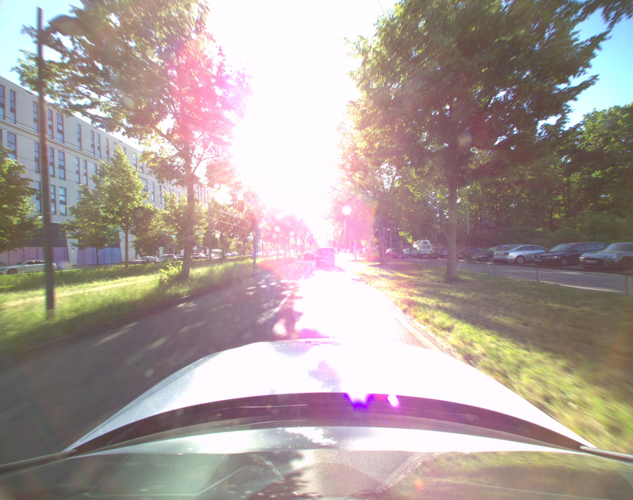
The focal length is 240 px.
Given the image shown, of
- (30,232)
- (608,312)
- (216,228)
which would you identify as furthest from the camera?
(216,228)

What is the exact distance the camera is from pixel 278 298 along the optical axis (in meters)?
7.64

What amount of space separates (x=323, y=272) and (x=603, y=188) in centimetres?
4380

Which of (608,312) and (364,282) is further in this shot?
(364,282)

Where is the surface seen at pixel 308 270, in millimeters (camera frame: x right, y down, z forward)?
(-912, 1653, 17766)

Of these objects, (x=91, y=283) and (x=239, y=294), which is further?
(x=91, y=283)

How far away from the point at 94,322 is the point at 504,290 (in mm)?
10369

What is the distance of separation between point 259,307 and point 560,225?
34.8m

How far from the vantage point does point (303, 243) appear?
227ft

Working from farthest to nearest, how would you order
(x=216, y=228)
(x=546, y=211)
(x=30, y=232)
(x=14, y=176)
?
1. (x=546, y=211)
2. (x=216, y=228)
3. (x=30, y=232)
4. (x=14, y=176)

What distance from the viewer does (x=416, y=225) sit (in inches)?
1693

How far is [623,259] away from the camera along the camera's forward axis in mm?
11943

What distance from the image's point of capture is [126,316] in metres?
5.20

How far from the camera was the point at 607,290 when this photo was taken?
670cm

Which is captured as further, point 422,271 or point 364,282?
point 422,271

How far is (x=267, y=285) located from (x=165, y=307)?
15.8 feet

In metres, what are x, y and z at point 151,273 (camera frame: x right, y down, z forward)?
(-12.61, 1.85, 17.60)

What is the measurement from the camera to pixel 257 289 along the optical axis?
31.3 feet

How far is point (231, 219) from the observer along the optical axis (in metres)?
38.9

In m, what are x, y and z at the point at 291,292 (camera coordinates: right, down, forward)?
(-1.09, 1.60, 8.68)

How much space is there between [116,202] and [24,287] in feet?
28.1

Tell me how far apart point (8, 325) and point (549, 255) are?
23158 mm

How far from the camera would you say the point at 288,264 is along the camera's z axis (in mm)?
26580
